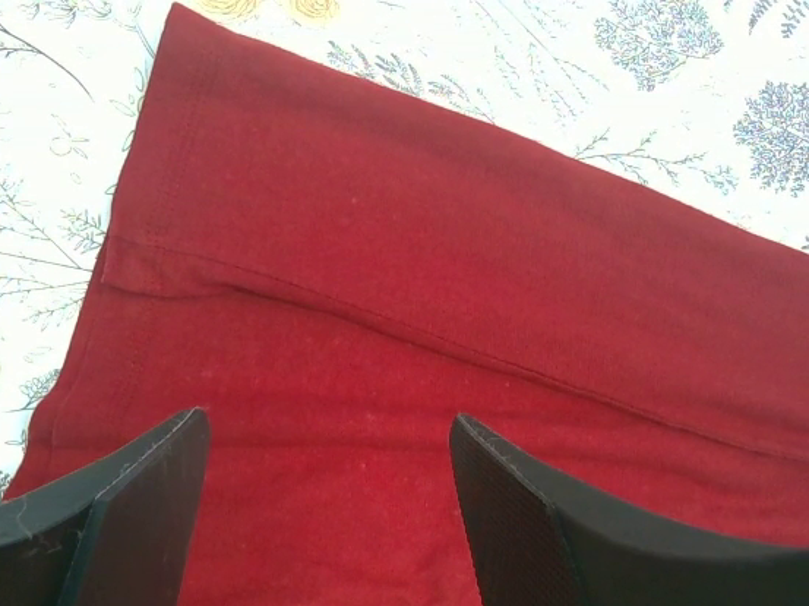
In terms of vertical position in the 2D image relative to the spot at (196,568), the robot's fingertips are further up.
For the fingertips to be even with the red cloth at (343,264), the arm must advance 4.4in.
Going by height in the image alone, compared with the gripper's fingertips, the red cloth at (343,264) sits higher.
